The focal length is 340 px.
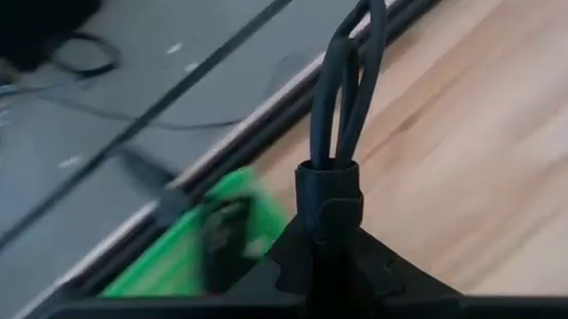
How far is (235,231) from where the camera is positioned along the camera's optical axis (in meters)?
0.223

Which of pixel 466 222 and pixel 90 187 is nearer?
pixel 466 222

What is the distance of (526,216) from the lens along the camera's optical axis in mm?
216

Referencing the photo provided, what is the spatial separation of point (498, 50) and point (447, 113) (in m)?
0.066

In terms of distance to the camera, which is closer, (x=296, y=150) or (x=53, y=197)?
(x=296, y=150)

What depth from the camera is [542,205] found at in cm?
21.5

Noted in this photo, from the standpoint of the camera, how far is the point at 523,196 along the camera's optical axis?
22.1 cm

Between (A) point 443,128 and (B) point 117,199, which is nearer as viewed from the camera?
(A) point 443,128

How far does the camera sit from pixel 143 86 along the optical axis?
1.605 m

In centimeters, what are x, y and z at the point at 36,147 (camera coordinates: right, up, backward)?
(-122.0, 5.9, -168.9)

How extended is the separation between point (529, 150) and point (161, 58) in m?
1.660

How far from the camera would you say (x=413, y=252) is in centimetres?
22.9

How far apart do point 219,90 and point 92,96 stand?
71.2 centimetres

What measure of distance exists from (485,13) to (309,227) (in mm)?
287

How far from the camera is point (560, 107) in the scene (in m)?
0.234

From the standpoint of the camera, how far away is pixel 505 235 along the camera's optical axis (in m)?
0.216

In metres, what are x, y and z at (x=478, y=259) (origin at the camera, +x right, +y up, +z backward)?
(0.127, -0.065, -0.215)

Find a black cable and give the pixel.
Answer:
(343,85)
